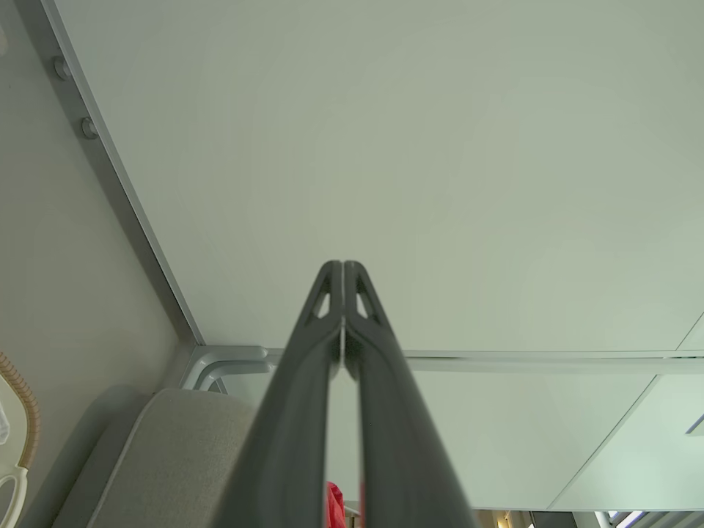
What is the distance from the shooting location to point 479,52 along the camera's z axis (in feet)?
1.53

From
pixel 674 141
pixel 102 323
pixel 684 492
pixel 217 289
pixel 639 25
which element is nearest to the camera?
pixel 639 25

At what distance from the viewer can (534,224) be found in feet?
2.05

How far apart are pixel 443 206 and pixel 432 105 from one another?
170mm

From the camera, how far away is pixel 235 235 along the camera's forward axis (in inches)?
26.35

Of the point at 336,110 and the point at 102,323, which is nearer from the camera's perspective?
the point at 336,110

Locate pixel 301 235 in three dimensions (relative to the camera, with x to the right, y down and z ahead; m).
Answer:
(-0.093, -0.055, 0.665)

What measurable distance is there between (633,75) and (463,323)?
0.51 meters

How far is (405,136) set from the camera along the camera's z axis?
21.37 inches

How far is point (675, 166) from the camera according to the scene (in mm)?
544

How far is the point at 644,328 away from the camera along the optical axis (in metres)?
0.77

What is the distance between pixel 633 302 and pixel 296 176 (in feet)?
2.29

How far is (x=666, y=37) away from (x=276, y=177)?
567 mm

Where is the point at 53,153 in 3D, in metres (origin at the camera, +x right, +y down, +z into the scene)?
(-0.482, -0.178, 0.531)

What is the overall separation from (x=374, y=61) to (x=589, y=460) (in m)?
1.28

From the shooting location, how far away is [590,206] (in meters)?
0.59

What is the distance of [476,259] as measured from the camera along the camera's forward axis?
681 mm

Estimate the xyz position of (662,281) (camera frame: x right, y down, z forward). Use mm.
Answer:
(583, 32, 682)

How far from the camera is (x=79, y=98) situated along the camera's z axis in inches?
22.85

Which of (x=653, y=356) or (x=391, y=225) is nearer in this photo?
(x=391, y=225)

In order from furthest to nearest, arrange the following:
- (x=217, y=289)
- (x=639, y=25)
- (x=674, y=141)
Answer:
(x=217, y=289), (x=674, y=141), (x=639, y=25)

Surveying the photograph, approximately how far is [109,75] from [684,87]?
2.681 feet

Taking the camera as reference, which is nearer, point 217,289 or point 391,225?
point 391,225
